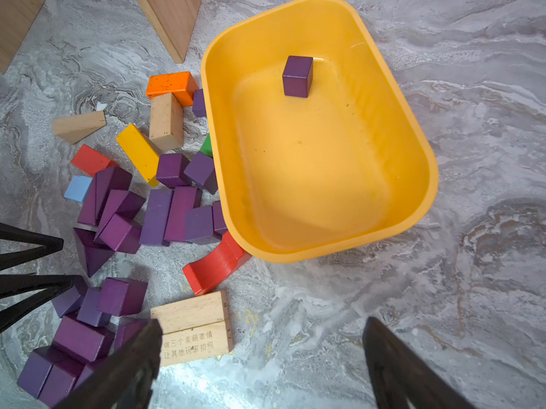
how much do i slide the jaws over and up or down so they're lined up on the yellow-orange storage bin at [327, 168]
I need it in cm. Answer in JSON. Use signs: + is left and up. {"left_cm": -7.2, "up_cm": 0.6}
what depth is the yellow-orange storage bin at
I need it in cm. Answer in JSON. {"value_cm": 24.7}
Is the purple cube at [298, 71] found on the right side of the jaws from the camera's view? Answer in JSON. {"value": true}
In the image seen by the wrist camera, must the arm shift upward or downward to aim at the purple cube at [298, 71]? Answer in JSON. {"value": "up"}
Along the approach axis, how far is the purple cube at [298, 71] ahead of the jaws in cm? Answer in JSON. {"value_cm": 22.8}
